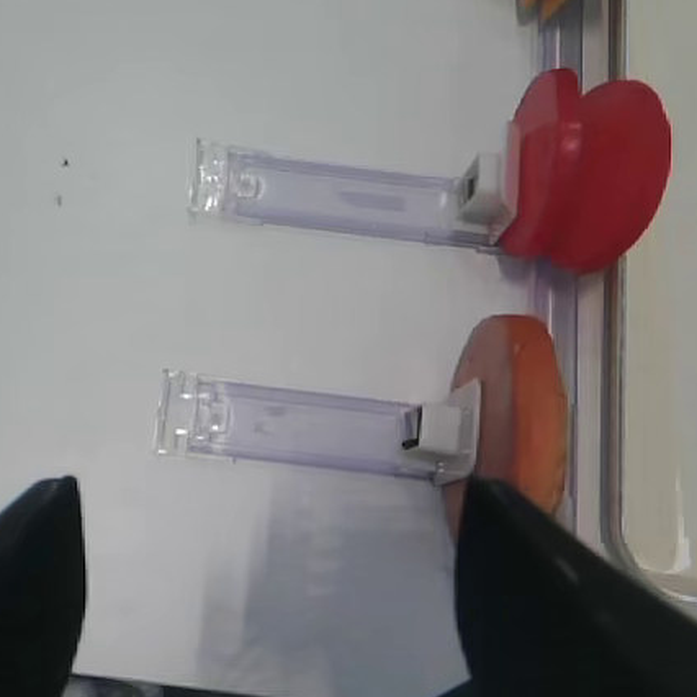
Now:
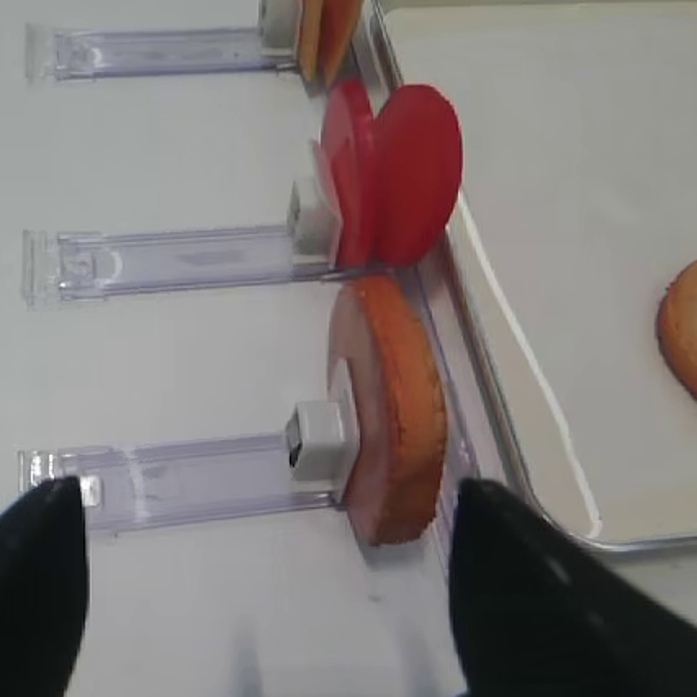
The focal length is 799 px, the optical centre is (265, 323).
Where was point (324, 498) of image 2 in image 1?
[425, 475]
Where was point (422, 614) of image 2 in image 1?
hidden
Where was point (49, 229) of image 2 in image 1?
[220, 142]
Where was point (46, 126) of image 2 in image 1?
[236, 13]
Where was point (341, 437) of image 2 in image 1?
[458, 449]
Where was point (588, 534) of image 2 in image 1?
[665, 569]
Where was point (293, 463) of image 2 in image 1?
[406, 448]
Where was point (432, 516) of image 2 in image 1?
hidden
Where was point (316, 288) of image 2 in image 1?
[470, 256]
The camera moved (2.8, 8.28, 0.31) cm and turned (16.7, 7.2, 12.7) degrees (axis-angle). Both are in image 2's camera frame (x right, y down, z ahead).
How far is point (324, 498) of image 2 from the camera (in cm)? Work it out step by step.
In image 1: (425, 475)
Lens distortion: small
Corrected for the turn = (425, 475) rotated by (-16.7, -7.2, -12.7) degrees = (392, 698)
Shift in y = 698 - 498 = 200 px
Pixels from centre = 698 - 323 = 375 px
Depth = (focal length * move down - pixels from centre * move ahead) / shift = (799 * 8.28 - 375 * 0.31) / 200 = (6615.72 - 116.25) / 200 = 6499.47 / 200 = 32.5 cm
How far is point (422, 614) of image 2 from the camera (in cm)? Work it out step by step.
In image 1: hidden, so can't triangulate
Estimated depth ~ 30.9 cm
